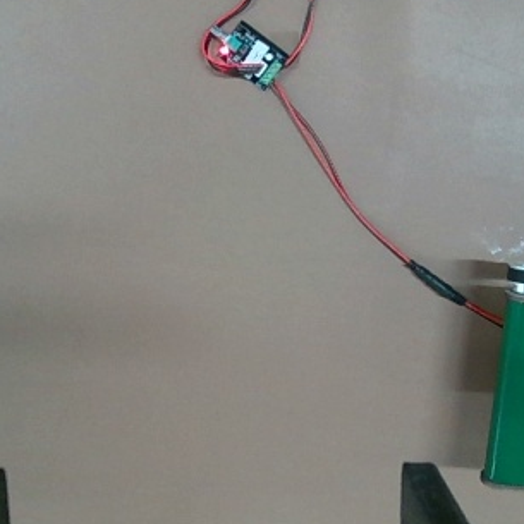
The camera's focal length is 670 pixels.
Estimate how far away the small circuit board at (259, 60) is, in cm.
54.2
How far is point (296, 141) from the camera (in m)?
0.559
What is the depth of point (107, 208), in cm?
56.7
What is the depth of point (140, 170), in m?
0.563
